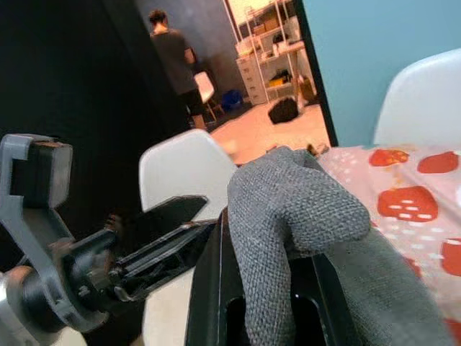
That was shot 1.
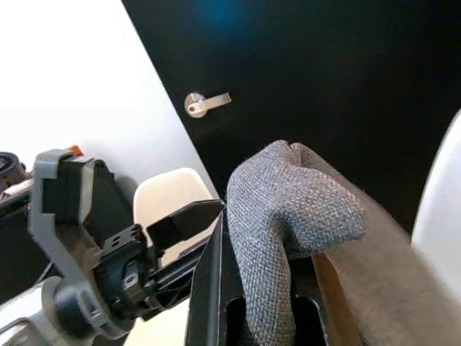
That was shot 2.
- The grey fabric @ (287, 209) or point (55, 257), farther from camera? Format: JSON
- {"estimate": "point (55, 257)"}
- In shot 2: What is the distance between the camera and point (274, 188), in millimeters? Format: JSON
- {"estimate_mm": 72}
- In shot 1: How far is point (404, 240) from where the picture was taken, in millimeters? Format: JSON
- {"estimate_mm": 426}
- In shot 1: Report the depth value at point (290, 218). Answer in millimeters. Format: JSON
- {"estimate_mm": 64}
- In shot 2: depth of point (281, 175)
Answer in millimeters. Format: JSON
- {"estimate_mm": 75}
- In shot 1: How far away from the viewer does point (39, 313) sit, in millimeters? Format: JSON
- {"estimate_mm": 169}
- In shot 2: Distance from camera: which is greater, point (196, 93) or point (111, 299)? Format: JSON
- {"estimate": "point (196, 93)"}
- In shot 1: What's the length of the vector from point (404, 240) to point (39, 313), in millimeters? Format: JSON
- {"estimate_mm": 448}
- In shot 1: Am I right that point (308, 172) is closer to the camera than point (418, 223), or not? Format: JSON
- {"estimate": true}
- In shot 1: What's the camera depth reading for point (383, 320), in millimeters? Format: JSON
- {"estimate_mm": 88}
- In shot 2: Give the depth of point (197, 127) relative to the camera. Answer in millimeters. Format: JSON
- {"estimate_mm": 847}
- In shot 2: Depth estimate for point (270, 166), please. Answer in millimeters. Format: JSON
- {"estimate_mm": 81}
